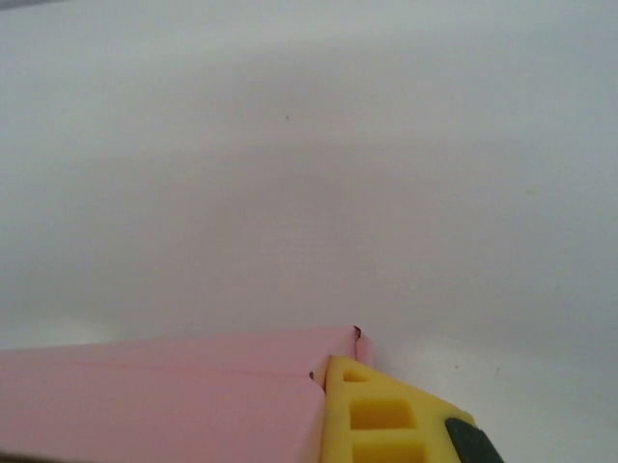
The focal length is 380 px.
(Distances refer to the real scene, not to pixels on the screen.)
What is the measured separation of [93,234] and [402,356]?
0.219 meters

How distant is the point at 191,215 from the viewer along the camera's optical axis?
24.9 centimetres

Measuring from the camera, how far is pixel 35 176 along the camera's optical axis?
0.296 m

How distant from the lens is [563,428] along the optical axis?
0.164 m

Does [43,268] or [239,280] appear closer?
[239,280]

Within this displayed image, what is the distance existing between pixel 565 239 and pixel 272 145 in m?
0.180

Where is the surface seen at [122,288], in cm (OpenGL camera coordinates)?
(-12.0, -3.7, -23.9)

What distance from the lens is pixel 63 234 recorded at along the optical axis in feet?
0.875

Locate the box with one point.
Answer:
[174, 395]

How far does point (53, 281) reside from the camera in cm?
25.3

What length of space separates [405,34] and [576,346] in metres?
0.224

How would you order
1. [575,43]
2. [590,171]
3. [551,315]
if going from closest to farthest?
[551,315] → [590,171] → [575,43]

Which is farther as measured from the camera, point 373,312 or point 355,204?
point 355,204

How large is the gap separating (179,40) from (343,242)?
0.781ft

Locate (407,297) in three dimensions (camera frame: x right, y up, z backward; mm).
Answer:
(51, -35, -199)

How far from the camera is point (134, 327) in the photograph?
0.746ft

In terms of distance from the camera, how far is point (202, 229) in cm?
24.3

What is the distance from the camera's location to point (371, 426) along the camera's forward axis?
0.239 feet
